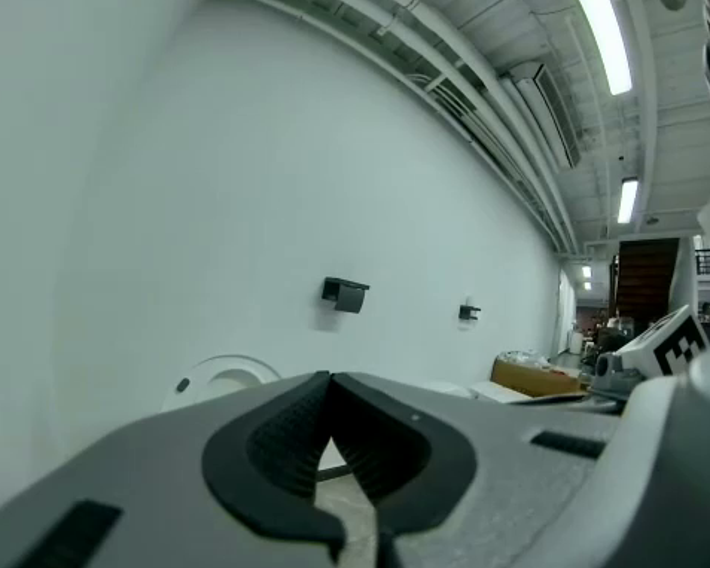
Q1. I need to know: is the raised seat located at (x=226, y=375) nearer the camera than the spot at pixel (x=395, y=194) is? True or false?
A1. true

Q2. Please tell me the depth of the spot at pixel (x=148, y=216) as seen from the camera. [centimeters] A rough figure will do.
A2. ~57 centimeters

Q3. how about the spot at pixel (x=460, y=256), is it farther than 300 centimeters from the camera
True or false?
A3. false

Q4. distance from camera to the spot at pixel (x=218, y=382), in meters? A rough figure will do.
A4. ~0.49 meters

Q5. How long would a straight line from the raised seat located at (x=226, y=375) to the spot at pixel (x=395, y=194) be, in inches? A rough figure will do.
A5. ~45 inches

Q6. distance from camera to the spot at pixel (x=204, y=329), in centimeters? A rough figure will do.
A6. ~71 centimeters

